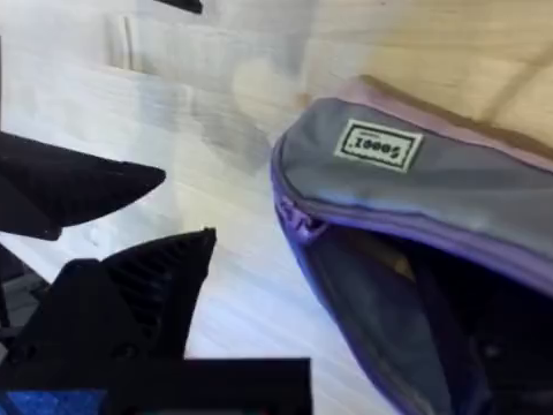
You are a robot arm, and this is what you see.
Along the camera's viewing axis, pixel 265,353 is 39.0 centimetres out.
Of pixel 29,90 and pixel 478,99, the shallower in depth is pixel 478,99.
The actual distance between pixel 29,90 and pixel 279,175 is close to 48.3 centimetres.
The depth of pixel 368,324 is 18.7 centimetres.
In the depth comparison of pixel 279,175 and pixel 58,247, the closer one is pixel 279,175.
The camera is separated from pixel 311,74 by 27.4 centimetres.
